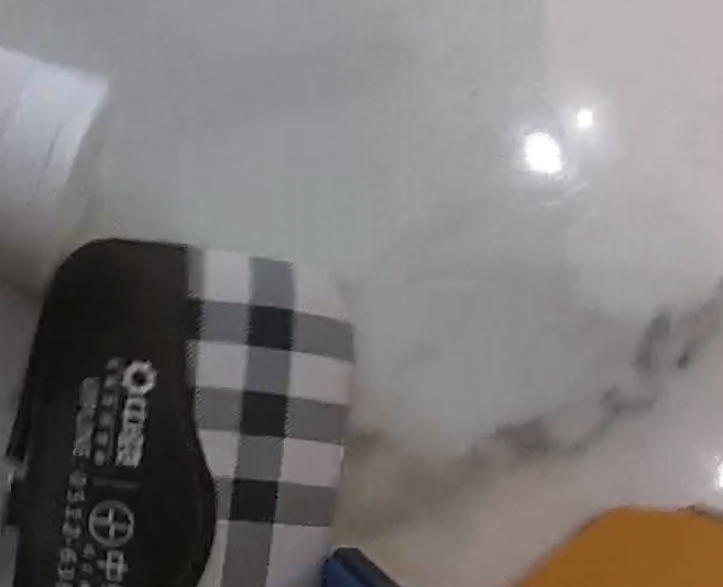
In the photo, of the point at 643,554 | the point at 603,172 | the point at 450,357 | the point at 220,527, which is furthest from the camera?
the point at 603,172

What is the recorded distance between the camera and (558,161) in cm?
20.4

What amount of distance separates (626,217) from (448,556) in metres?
0.098

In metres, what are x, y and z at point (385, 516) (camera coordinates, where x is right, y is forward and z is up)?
(0.006, 0.177, -0.048)

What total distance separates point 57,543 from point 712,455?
174 millimetres

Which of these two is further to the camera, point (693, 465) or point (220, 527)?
point (693, 465)

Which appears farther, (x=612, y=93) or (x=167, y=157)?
(x=612, y=93)

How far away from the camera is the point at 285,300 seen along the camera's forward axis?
0.456 ft

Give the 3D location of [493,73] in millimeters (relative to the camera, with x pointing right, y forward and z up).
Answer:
(35, 201, 55)

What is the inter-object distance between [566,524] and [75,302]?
0.423ft

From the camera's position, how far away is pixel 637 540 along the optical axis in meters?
0.173

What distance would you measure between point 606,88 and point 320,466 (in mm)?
137

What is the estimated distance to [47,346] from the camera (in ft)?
0.420

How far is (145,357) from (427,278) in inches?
3.07

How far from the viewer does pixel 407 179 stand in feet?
0.619

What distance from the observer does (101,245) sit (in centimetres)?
13.2

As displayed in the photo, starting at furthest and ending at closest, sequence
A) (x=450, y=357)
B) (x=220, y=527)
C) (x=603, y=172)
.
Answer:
(x=603, y=172), (x=450, y=357), (x=220, y=527)

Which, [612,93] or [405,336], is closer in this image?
[405,336]

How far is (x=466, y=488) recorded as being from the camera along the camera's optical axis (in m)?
0.185

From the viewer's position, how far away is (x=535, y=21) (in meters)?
0.209

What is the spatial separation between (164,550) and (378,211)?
0.093 meters

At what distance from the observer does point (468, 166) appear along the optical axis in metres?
0.195

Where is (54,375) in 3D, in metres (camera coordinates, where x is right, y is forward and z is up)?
(-0.049, 0.127, -0.013)
